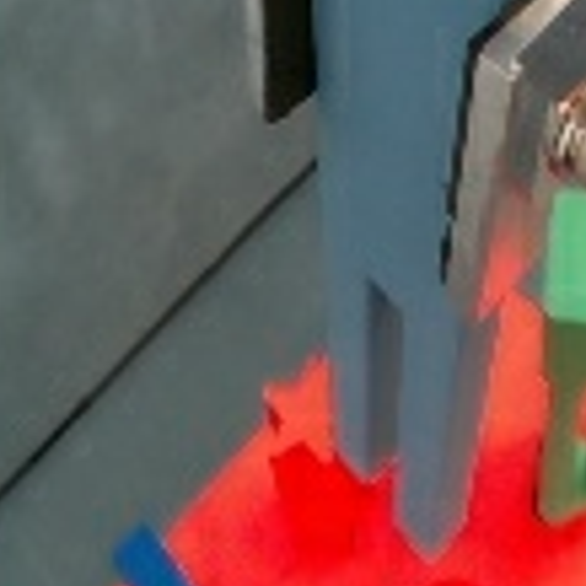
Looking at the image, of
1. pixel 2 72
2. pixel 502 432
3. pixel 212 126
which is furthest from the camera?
pixel 212 126

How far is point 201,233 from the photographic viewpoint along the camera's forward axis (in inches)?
18.77

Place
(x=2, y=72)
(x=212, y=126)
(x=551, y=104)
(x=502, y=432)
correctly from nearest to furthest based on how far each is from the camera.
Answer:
(x=551, y=104), (x=502, y=432), (x=2, y=72), (x=212, y=126)

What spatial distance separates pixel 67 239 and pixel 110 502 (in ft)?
0.348

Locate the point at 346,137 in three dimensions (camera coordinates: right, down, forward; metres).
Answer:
(0.010, -0.022, 0.160)

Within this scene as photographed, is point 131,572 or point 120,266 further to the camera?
point 120,266

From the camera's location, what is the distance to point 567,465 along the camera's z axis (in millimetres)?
287

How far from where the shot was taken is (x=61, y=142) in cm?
44.7

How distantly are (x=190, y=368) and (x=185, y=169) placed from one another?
3.33 inches

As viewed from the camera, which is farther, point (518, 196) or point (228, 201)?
point (228, 201)

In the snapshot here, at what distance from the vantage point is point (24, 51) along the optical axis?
44.1cm

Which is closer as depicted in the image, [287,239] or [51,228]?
[51,228]

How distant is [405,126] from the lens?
147 millimetres

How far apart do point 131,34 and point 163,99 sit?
0.030 m

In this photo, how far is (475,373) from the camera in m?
0.177

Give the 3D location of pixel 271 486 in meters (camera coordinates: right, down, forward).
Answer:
(-0.009, 0.060, 0.349)

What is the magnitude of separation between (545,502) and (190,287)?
23.3cm

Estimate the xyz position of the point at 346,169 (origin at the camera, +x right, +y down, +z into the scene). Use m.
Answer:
(0.011, -0.018, 0.166)

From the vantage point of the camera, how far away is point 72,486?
428 millimetres

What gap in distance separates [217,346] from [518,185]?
13.55 inches

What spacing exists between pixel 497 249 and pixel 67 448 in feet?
1.151

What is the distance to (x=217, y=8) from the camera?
1.588ft

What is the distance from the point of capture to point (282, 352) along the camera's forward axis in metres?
0.447
